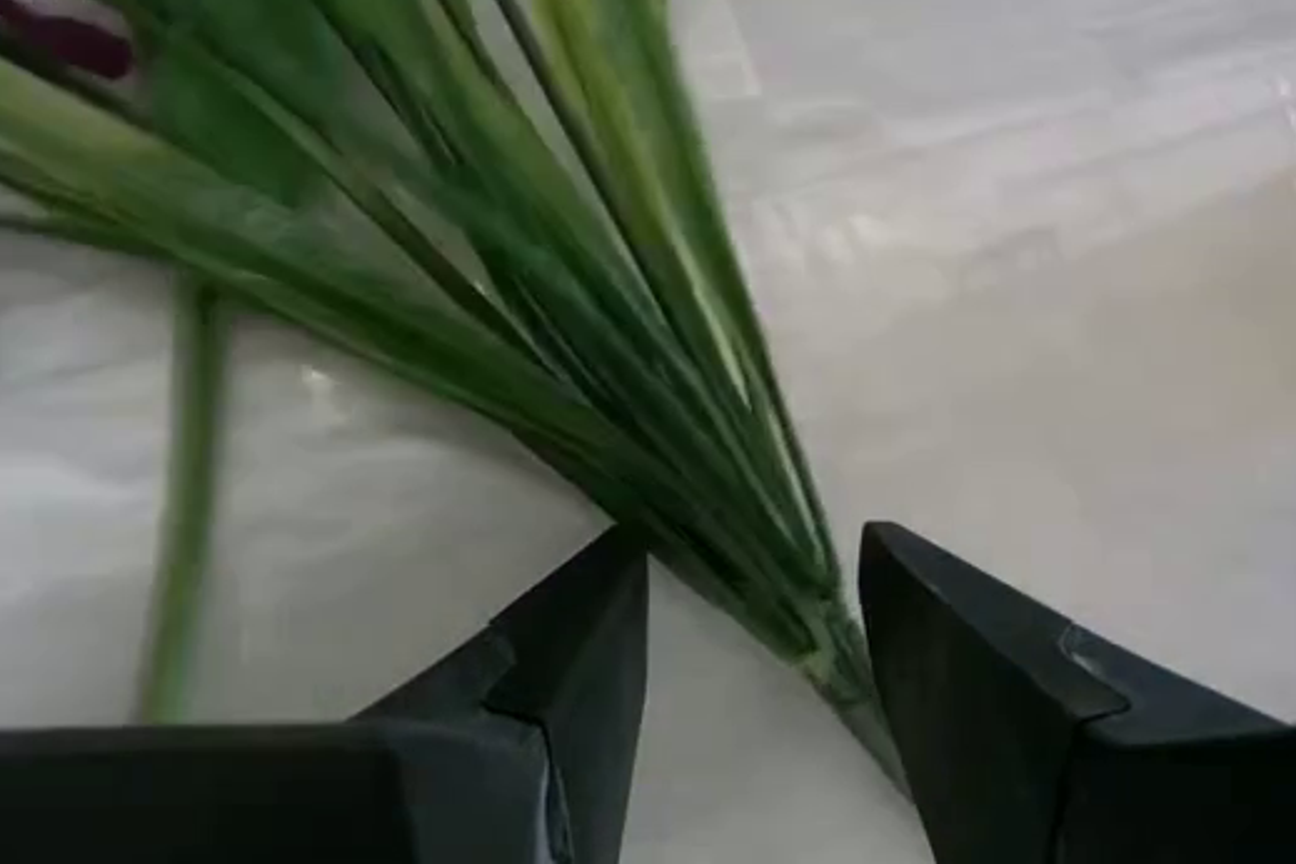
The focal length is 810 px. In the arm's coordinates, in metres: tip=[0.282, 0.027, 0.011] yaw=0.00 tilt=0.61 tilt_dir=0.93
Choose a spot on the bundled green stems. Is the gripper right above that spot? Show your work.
Bundled green stems: at (697, 453)
Spot straight below the gripper: (729, 560)
Gap right in the picture ≈ -0.005 m
Gap up in the picture ≈ 0.016 m
Picture right, in the arm's axes = (cos(yaw), sin(yaw)) = (cos(0.00), sin(0.00)) = (1.000, 0.000)
Picture up, in the arm's axes = (-sin(yaw), cos(yaw)) = (0.000, 1.000)
Move = gap right × picture right + gap up × picture up = -0.005 × (1.000, 0.000) + 0.016 × (0.000, 1.000) = (-0.005, 0.016) m
New position = tip + move = (0.282, 0.027) + (-0.005, 0.016) = (0.277, 0.043) m
Distance to move = √((-0.005)² + 0.016²) = 0.017 m
Lined up (within 0.02 m)? 0.017 < 0.02, so yes
